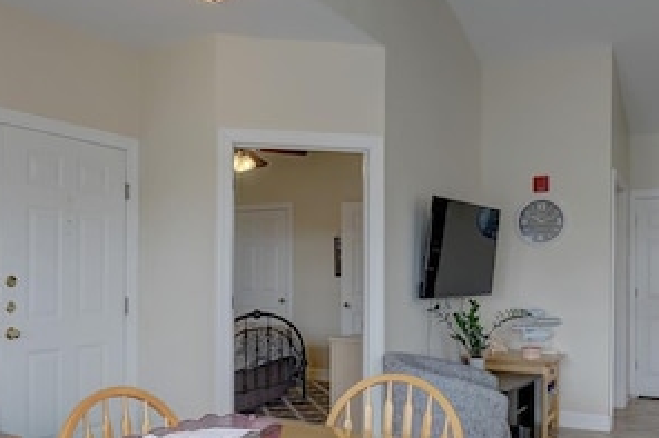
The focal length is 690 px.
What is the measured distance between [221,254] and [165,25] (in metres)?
1.29

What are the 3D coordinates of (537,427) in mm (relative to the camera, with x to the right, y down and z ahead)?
(1426, 1463, 4901)

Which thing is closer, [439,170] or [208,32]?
[208,32]

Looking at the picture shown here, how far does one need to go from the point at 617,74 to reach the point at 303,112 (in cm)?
317

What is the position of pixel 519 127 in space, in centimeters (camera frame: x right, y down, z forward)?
(151, -72, 585)

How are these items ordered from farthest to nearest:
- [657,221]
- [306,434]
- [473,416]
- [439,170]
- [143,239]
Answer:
[657,221] → [439,170] → [143,239] → [473,416] → [306,434]

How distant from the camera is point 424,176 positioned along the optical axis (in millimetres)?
4807

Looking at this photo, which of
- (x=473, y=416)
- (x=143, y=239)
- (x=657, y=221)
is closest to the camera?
(x=473, y=416)

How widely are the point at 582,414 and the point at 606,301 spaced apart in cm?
90

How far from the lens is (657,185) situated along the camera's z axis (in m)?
7.16

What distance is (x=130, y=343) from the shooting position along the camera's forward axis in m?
4.06

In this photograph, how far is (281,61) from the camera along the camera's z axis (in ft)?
13.3

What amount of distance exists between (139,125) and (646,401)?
5442 mm

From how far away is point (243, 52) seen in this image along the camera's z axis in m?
3.99

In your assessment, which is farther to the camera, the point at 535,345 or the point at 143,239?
the point at 535,345

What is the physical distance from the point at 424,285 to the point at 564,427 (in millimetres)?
1873

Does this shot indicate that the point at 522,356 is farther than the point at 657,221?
No

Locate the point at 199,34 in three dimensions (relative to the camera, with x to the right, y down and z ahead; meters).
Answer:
(-0.75, -1.04, 3.97)

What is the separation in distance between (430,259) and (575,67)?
6.99 ft

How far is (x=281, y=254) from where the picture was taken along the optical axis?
7.85 m

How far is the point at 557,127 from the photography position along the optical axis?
18.7 feet

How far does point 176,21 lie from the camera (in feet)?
12.4

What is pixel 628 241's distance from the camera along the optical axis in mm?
7072
